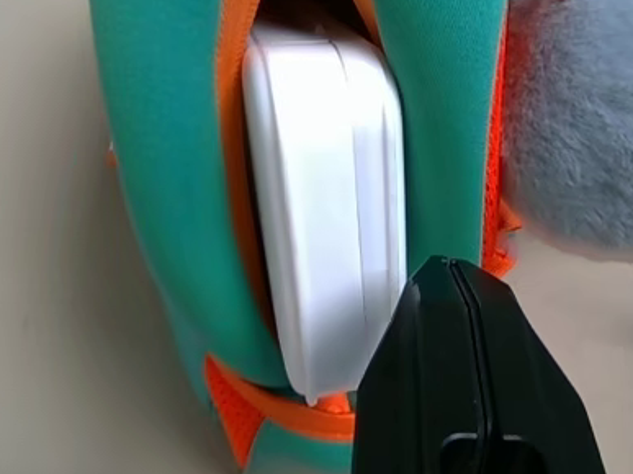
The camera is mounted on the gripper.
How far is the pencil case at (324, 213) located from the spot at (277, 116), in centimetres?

2.1 cm

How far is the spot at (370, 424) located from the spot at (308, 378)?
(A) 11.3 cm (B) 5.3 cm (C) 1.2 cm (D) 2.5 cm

(B) 5.3 cm

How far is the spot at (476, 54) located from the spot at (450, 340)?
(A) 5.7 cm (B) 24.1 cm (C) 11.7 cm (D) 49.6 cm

(A) 5.7 cm

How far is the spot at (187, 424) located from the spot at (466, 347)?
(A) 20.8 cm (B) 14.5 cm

(A) 20.8 cm

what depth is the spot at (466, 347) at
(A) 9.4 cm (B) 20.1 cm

(A) 9.4 cm

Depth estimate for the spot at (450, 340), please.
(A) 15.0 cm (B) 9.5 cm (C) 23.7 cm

(B) 9.5 cm

